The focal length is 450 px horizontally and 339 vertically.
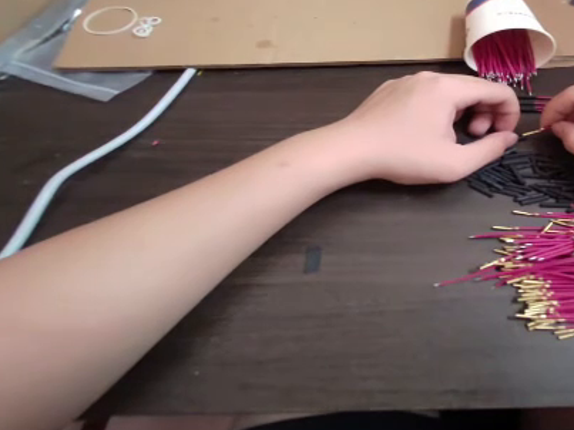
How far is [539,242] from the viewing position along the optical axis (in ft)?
0.867

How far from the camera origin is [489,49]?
1.068 feet

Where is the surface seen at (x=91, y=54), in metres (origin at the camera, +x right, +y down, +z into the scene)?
(-0.168, -0.185, 0.450)

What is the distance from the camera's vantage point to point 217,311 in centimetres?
33.2

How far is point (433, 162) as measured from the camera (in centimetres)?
27.4

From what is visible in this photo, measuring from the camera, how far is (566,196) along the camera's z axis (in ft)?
0.916

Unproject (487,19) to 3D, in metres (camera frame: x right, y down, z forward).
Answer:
(0.142, -0.191, 0.295)

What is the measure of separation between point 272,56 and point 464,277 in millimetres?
286

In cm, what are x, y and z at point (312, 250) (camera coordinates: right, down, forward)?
(1.8, 2.9, 32.8)

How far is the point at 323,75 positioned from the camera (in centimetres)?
38.8

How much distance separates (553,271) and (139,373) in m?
0.234

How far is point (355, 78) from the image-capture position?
0.377m

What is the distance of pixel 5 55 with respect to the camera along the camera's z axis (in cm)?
48.9

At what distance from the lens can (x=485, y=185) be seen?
303 millimetres
